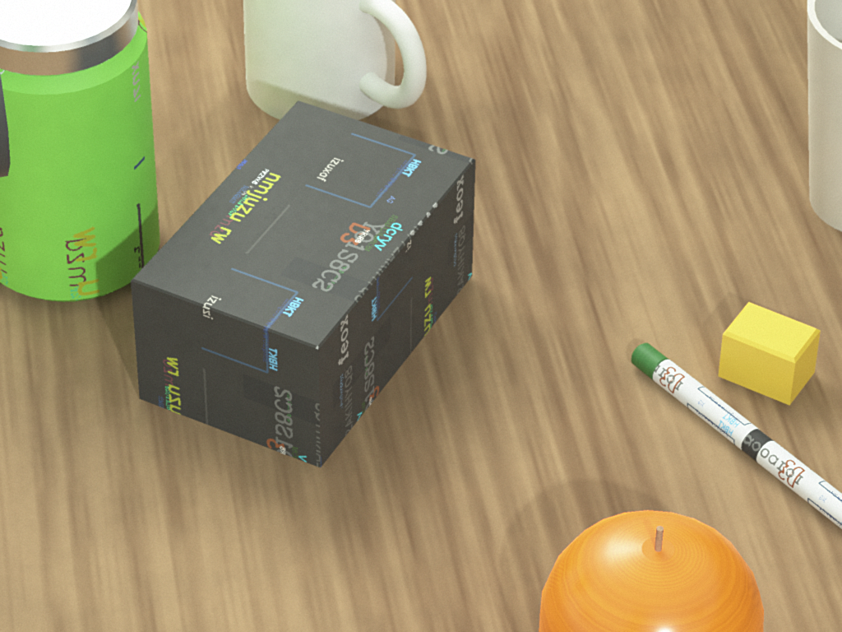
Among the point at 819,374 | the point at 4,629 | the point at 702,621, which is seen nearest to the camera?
the point at 702,621

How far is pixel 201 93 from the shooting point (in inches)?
51.08

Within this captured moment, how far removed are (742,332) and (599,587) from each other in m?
0.195

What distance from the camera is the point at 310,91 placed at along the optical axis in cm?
126.7

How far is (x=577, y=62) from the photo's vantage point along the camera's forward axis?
4.325ft

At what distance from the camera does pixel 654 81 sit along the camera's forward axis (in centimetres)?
130.8

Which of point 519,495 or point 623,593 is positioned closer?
point 623,593

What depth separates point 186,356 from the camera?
1.114 m

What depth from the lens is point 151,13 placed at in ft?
4.408

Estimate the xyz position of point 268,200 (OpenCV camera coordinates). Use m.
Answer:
(-0.061, -0.046, 1.139)

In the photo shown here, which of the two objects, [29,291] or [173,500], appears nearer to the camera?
[173,500]

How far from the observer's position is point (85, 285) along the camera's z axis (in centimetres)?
117.7

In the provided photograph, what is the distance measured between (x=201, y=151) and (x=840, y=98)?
28.4 centimetres

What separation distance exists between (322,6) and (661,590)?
36.9 cm

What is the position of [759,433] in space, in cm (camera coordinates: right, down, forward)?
(13.2, 4.6, 111.9)

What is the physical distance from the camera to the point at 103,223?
116.0 centimetres

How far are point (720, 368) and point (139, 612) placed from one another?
0.853 feet
